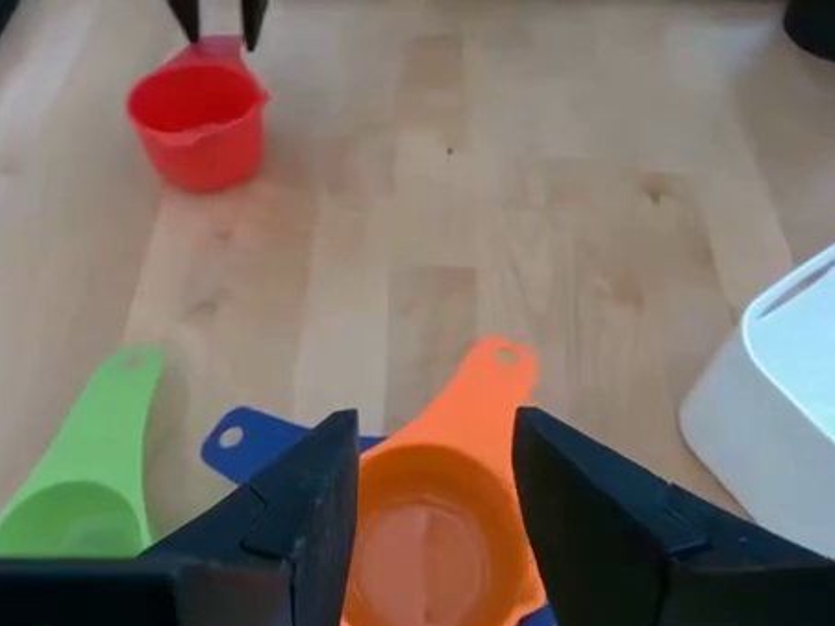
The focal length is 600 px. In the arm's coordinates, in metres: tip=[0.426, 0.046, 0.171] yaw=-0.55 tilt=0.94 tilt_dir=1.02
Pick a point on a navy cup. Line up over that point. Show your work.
Navy cup: pixel (236, 447)
Where the gripper would land: (413, 604)
Offset right in the picture ≈ -0.083 m
Offset up in the picture ≈ 0.070 m
Picture right, in the arm's axes = (cos(yaw), sin(yaw)) = (cos(-0.55), sin(-0.55)) = (0.853, -0.523)
Picture up, in the arm's axes = (-sin(yaw), cos(yaw)) = (0.523, 0.853)
Move = offset right × picture right + offset up × picture up = -0.083 × (0.853, -0.523) + 0.070 × (0.523, 0.853) = (-0.034, 0.103) m
New position = tip + move = (0.426, 0.046) + (-0.034, 0.103) = (0.392, 0.149) m
Distance to move = √((-0.034)² + 0.103²) = 0.108 m
Lined up before moving (within 0.02 m)? 0.108 ≥ 0.02, so no
